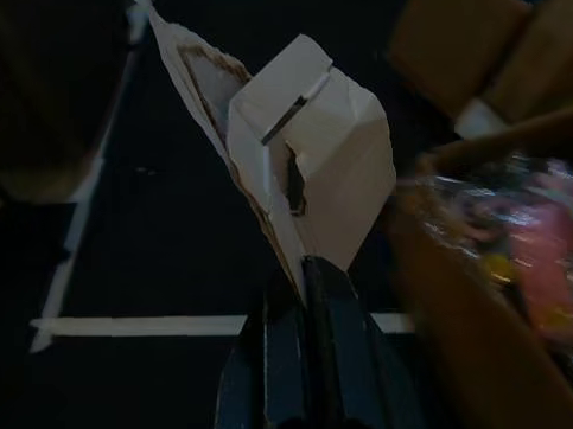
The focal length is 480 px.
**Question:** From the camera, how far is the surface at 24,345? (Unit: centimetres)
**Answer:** roughly 85.9 cm

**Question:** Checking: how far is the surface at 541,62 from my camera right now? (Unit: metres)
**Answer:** roughly 0.832 m

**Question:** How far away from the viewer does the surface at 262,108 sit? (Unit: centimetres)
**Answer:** roughly 11.9 cm

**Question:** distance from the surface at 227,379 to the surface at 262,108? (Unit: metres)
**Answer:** roughly 0.068 m

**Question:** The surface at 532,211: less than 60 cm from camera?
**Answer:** yes

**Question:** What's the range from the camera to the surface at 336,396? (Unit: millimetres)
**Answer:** roughly 69 mm

